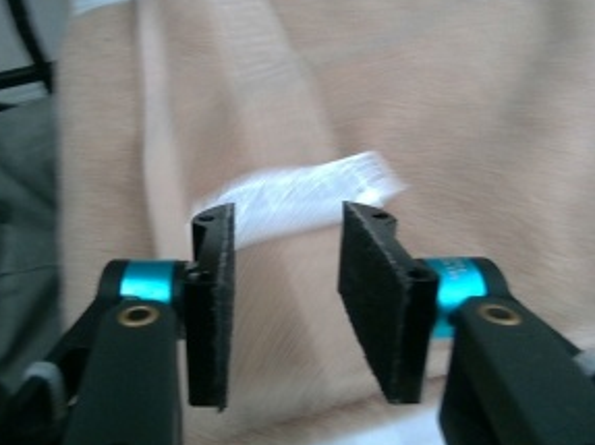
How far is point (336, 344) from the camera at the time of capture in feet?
0.591

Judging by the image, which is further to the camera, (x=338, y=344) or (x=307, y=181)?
(x=307, y=181)

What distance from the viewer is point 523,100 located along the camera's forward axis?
0.899 ft

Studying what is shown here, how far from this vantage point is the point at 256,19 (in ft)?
1.090

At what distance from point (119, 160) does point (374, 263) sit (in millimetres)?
195

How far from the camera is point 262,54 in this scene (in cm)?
30.5

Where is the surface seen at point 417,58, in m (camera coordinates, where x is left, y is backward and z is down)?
(-0.075, -0.299, -0.105)

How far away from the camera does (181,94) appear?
0.916ft

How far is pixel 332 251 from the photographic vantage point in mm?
208

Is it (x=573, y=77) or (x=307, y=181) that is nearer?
(x=307, y=181)

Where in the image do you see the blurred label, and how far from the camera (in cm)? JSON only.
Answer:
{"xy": [343, 179], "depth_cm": 22.9}

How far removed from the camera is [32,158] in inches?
12.98

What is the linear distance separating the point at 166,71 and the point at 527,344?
0.283 metres

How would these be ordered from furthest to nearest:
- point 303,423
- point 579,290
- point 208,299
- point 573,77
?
point 573,77 > point 579,290 > point 303,423 > point 208,299

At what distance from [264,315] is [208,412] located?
1.74 inches

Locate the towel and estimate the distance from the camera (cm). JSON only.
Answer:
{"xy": [475, 112], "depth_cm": 26.7}

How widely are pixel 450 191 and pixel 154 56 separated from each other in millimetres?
215

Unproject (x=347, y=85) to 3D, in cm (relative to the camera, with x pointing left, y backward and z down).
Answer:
(-2.9, -28.3, -8.4)

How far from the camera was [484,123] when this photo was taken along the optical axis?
0.262 metres
